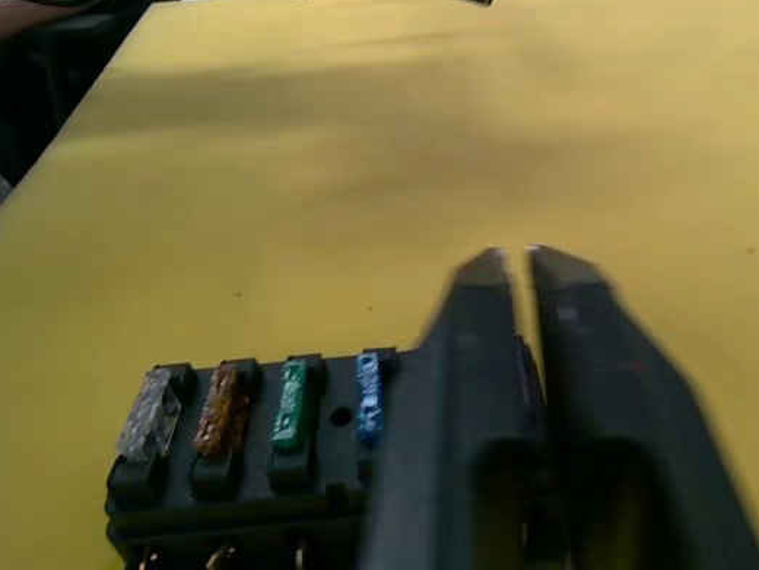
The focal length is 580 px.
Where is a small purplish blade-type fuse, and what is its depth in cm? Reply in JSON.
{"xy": [146, 437], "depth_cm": 10.9}
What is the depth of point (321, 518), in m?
0.105
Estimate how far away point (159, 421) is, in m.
0.113
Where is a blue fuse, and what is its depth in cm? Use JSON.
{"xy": [370, 417], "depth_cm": 10.6}
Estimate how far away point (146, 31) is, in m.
0.409
